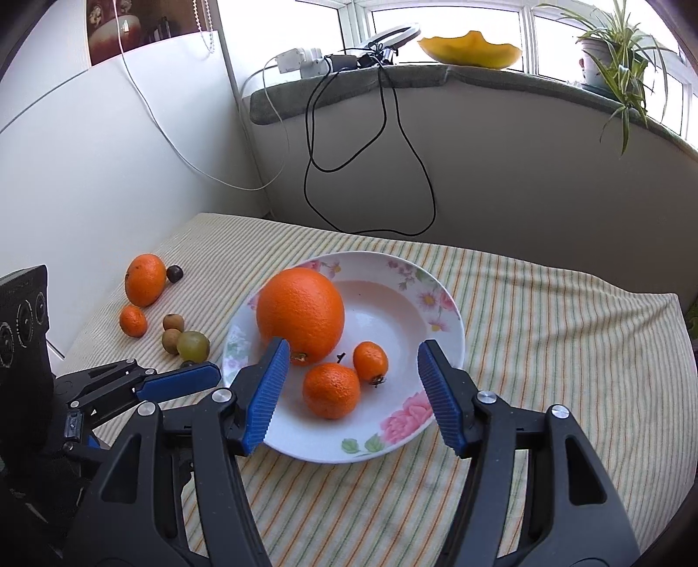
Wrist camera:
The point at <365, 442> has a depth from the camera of 13 centimeters.
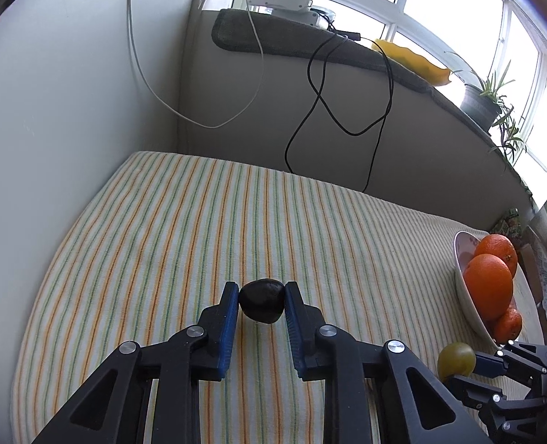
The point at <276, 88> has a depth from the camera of 34 centimeters.
